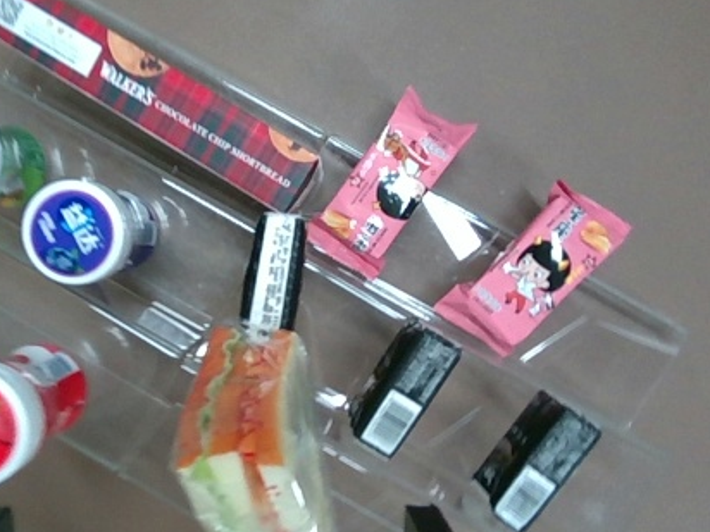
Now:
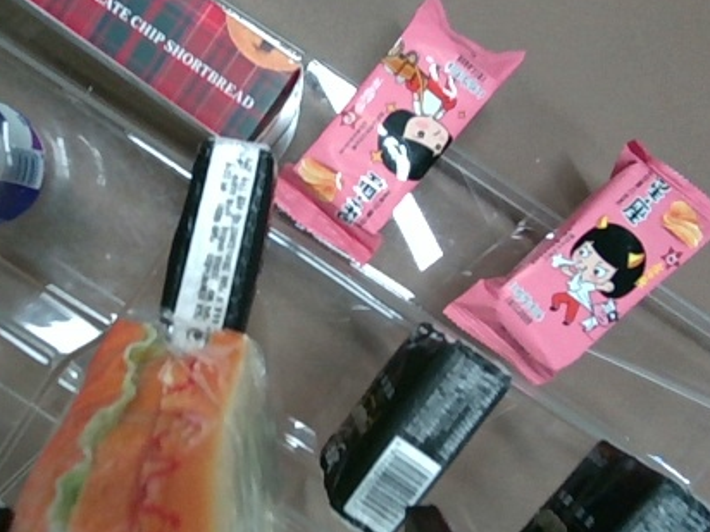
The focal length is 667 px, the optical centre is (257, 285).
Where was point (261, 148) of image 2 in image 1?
[296, 217]
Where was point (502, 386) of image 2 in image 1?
[456, 355]
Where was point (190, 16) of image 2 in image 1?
[246, 131]
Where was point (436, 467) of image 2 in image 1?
[418, 408]
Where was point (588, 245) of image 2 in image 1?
[529, 256]
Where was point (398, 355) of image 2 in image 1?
[395, 339]
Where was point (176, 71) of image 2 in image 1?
[239, 166]
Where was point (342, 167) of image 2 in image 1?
[353, 214]
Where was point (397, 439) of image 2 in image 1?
[392, 391]
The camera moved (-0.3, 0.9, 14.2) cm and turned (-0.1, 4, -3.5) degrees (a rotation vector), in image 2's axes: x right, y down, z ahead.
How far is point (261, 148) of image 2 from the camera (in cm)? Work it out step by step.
In image 1: (296, 217)
Lens distortion: small
With the camera's turn undone = (296, 217) rotated by (0.1, -4, 3.5) degrees = (254, 217)
Shift in y = 217 − 148 = 69 px
Pixels from centre = 217 − 285 = -68 px
Depth = (focal length × move down − pixels from centre × move ahead) / shift = (667 × 0.9 − (-68) × 14.2) / 69 = (600.3 − (-965.6)) / 69 = 1565.9 / 69 = 22.7 cm
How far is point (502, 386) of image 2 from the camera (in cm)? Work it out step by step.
In image 1: (456, 355)
Lens distortion: small
With the camera's turn undone = (456, 355) rotated by (0.1, -4, 3.5) degrees = (402, 363)
Shift in x = 402 − 502 = -100 px
Pixels from centre = 402 − 257 = 145 px
Depth = (focal length × move right − pixels from centre × move ahead) / shift = (667 × (-0.3) − 145 × 14.2) / (-100) = (-200.1 − 2059) / (-100) = -2259.1 / (-100) = 22.6 cm
